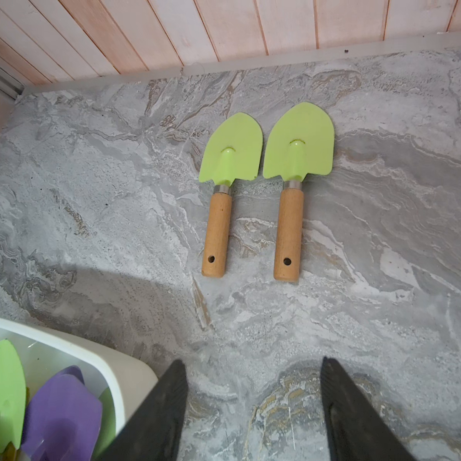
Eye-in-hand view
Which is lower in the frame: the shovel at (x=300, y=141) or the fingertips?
The fingertips.
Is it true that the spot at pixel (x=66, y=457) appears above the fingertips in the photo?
No.
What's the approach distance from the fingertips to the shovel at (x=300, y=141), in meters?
0.209 m.
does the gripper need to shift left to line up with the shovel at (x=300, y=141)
no
